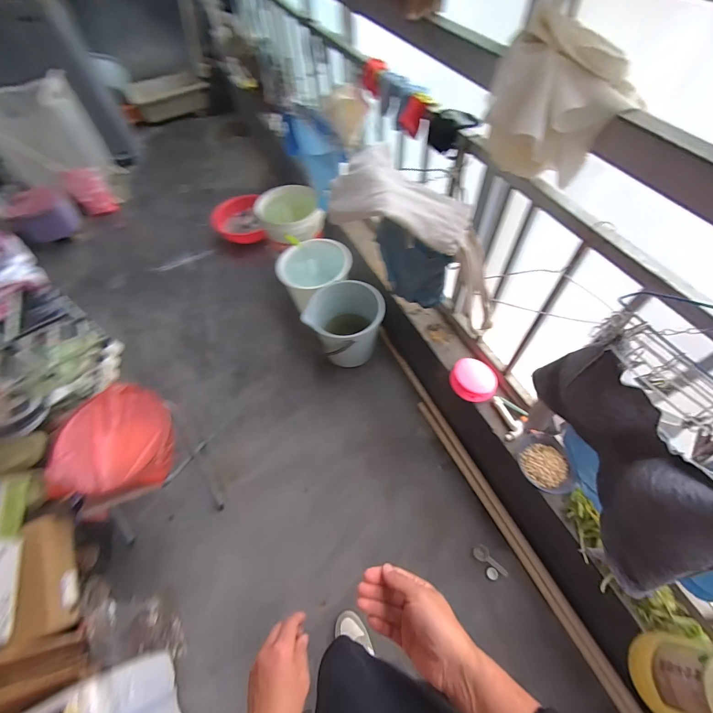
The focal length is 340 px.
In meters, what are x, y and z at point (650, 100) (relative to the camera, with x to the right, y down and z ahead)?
(0.460, -0.400, 0.538)

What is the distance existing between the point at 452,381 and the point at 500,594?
64.8 cm

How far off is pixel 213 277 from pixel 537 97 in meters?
1.74

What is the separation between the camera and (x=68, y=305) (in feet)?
4.47

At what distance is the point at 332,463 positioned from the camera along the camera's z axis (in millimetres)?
1248

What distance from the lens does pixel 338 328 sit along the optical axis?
1.37 m

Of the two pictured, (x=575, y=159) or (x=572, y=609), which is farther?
(x=572, y=609)

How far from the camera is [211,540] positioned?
1.14m

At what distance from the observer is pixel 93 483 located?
0.88m

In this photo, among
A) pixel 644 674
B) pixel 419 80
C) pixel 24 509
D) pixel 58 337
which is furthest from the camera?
pixel 58 337

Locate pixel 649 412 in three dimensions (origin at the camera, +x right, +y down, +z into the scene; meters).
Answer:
(0.320, 0.061, 0.375)

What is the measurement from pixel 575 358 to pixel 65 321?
5.486 ft

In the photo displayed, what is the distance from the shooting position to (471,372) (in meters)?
1.11

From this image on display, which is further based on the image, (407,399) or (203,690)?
(407,399)

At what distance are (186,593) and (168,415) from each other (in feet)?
1.90

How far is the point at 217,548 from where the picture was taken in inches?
44.51

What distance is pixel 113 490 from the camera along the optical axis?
88.2 centimetres

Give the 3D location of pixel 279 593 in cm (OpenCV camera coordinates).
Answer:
(-23.4, 72.5, 105.1)

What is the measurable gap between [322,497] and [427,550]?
1.262 feet

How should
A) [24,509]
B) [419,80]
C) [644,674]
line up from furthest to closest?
[419,80], [24,509], [644,674]

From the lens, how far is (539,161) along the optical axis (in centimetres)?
55.3

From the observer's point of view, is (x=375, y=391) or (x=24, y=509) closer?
(x=24, y=509)

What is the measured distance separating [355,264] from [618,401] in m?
1.29
